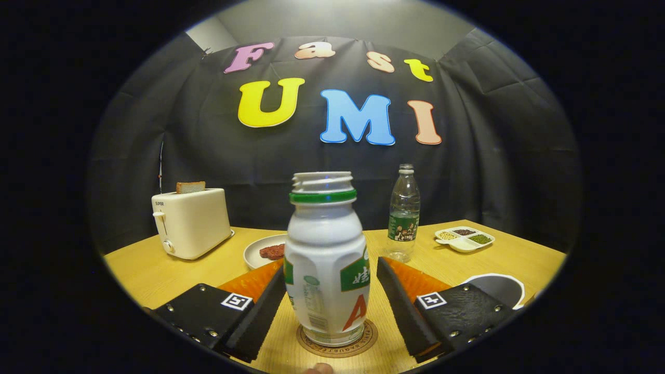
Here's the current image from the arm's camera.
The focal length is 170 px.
How far is the divided snack dish at (x=464, y=239) from me, looking through this camera? [m] -> Roughly 0.343 m.
Need depth of the white bottle at (x=325, y=265) from the camera. [m] -> Roughly 0.086 m.
Give me the direct distance from pixel (x=397, y=150) to the white bottle at (x=325, y=265). [m] -> Roughly 0.773 m.
Quick check: how far is the white plate at (x=254, y=253) from pixel (x=201, y=210)? [m] -> Roughly 0.162 m.
